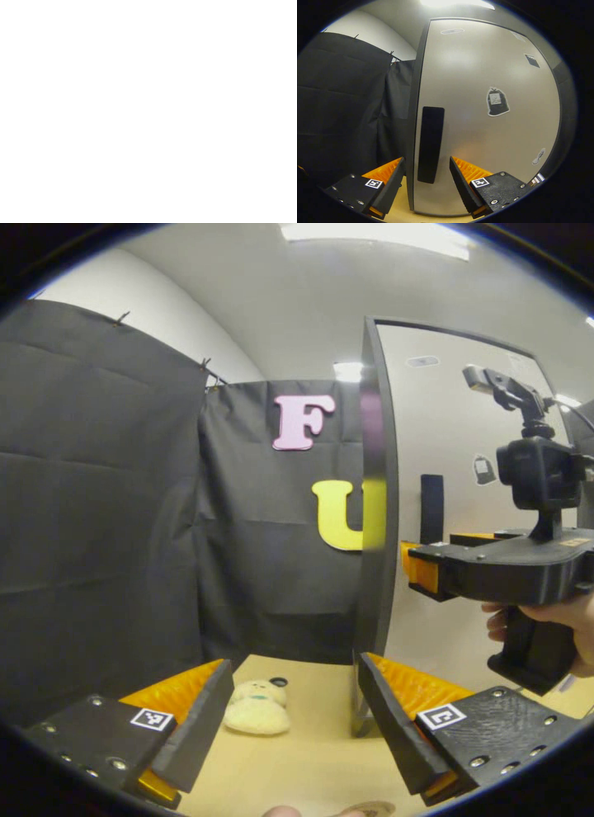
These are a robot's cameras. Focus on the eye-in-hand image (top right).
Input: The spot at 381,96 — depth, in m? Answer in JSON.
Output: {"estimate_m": 0.785}
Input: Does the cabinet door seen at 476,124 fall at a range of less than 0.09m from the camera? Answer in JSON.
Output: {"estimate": false}
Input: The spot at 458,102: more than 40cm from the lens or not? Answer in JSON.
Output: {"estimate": false}
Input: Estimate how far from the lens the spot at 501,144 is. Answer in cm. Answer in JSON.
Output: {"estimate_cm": 16.1}
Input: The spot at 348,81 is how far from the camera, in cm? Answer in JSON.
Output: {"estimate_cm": 39.3}
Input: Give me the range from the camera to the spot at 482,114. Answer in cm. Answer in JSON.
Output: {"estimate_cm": 17.3}
